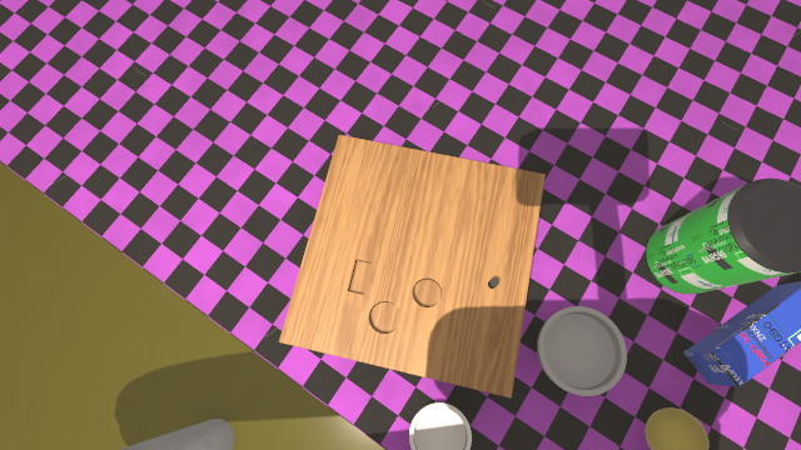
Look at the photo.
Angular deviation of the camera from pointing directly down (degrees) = 16
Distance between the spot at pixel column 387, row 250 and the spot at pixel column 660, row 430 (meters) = 0.258
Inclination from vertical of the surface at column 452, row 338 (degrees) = 90
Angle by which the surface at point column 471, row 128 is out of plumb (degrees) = 90
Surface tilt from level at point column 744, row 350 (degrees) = 0
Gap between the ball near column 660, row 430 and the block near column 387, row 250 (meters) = 0.110
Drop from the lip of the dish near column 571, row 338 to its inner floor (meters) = 0.010
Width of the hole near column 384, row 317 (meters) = 0.028
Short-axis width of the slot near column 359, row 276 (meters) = 0.014
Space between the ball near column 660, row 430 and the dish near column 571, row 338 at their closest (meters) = 0.034
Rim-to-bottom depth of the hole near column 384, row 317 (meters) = 0.009
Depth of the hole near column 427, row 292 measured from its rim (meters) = 0.009
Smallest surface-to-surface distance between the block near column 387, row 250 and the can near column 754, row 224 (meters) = 0.104
